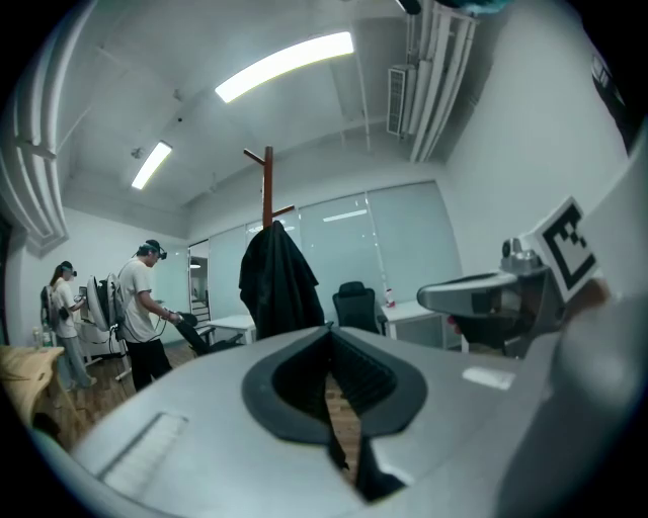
camera-nearest of the surface at (x=442, y=328) and the garment seen at (x=275, y=283)	The garment seen at (x=275, y=283).
the rack seen at (x=267, y=187) depth (from camera)	1.6 ft.
depth at the surface at (x=221, y=249)	9.1 ft.
